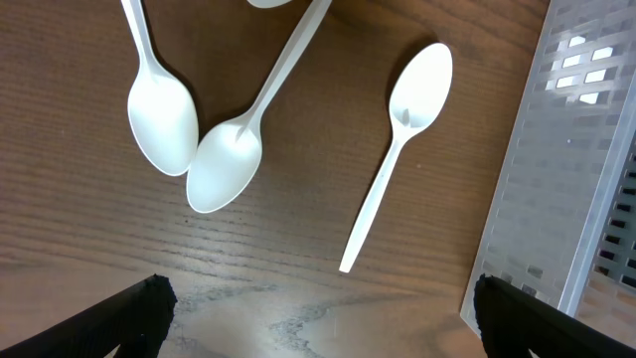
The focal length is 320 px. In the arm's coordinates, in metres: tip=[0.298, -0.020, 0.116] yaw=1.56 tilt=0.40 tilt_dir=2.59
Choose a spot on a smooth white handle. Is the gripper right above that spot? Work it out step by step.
Smooth white handle: pixel (379, 188)
Where the gripper would land: (278, 206)
Offset right in the picture ≈ 0.071 m
Offset up in the picture ≈ 0.012 m
Picture right, in the arm's axes = (cos(yaw), sin(yaw)) = (cos(1.56), sin(1.56)) = (0.011, 1.000)
Picture up, in the arm's axes = (-sin(yaw), cos(yaw)) = (-1.000, 0.011)
Move = offset right × picture right + offset up × picture up = 0.071 × (0.011, 1.000) + 0.012 × (-1.000, 0.011) = (-0.011, 0.071) m
Goal = tip + move = (0.298, -0.020) + (-0.011, 0.071) = (0.287, 0.051) m
Length of the move = √((-0.011)² + 0.071²) = 0.072 m
Lined up (within 0.02 m)? 0.072 ≥ 0.02, so no
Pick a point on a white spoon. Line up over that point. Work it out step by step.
White spoon: pixel (422, 86)
Where the gripper would land: (278, 206)
Offset right in the picture ≈ 0.095 m
Offset up in the picture ≈ 0.083 m
Picture right, in the arm's axes = (cos(yaw), sin(yaw)) = (cos(1.56), sin(1.56)) = (0.011, 1.000)
Picture up, in the arm's axes = (-sin(yaw), cos(yaw)) = (-1.000, 0.011)
Move = offset right × picture right + offset up × picture up = 0.095 × (0.011, 1.000) + 0.083 × (-1.000, 0.011) = (-0.082, 0.096) m
Goal = tip + move = (0.298, -0.020) + (-0.082, 0.096) = (0.216, 0.076) m
Length of the move = √((-0.082)² + 0.096²) = 0.126 m
Already lined up (within 0.02 m)? 0.126 ≥ 0.02, so no
